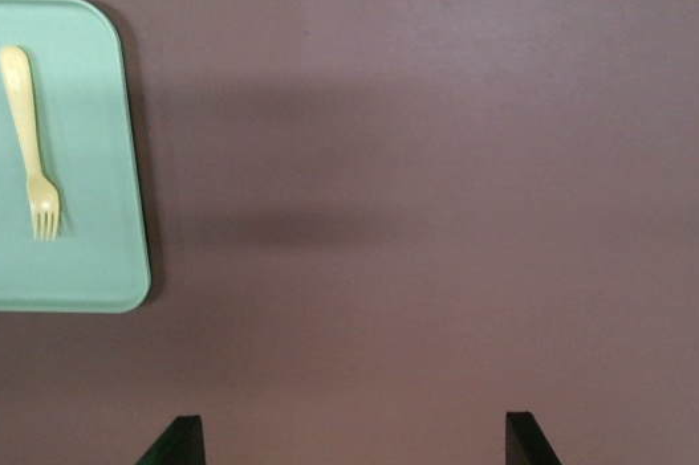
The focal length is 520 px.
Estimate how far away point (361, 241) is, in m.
0.460
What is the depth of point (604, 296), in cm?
47.7
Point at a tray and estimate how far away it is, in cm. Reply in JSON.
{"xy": [89, 270], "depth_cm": 46.4}
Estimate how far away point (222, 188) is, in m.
0.443
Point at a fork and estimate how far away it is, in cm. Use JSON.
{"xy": [43, 195], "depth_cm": 43.7}
